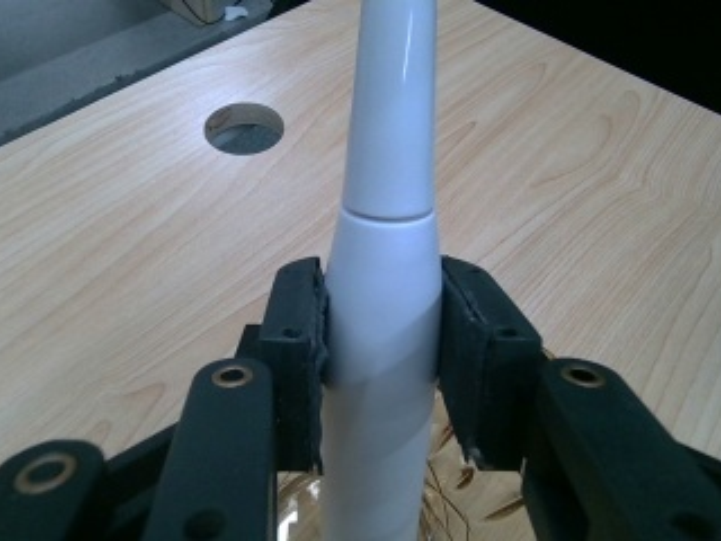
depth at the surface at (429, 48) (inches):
3.1
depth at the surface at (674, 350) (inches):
9.4
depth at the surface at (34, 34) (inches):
51.6
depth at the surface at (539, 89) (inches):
13.9
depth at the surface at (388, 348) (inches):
3.5
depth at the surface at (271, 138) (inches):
11.9
